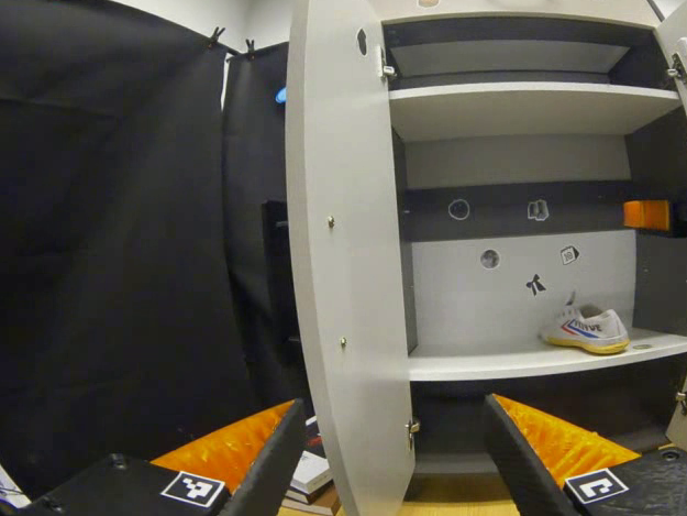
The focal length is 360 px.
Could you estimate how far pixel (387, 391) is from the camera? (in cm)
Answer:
34.3 cm
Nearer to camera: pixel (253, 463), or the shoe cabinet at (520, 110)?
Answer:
pixel (253, 463)
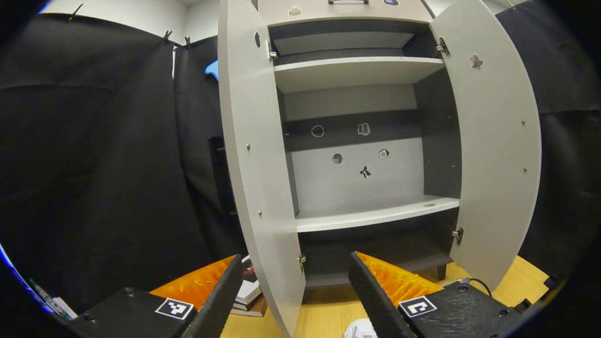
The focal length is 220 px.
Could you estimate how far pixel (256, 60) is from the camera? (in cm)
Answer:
31.2 cm
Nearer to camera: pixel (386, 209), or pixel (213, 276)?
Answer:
pixel (213, 276)
